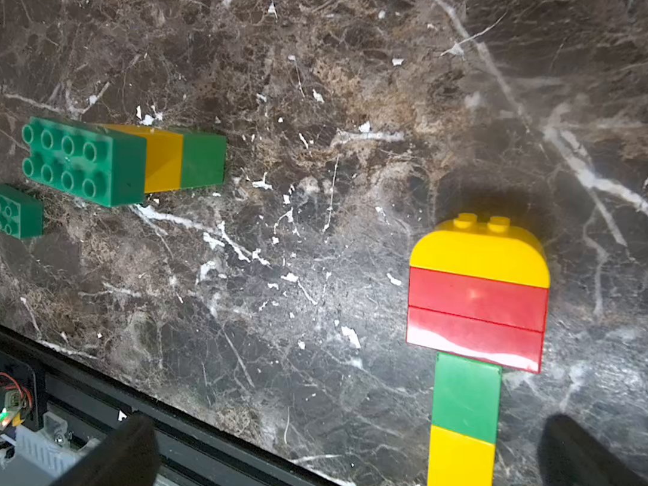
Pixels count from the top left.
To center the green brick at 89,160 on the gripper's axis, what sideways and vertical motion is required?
Left: 12.5 cm, up: 2.2 cm.
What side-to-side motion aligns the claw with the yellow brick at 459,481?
Right: 5.6 cm.
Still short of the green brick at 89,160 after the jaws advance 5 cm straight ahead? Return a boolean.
True
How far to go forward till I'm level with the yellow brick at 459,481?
About 6.4 cm.
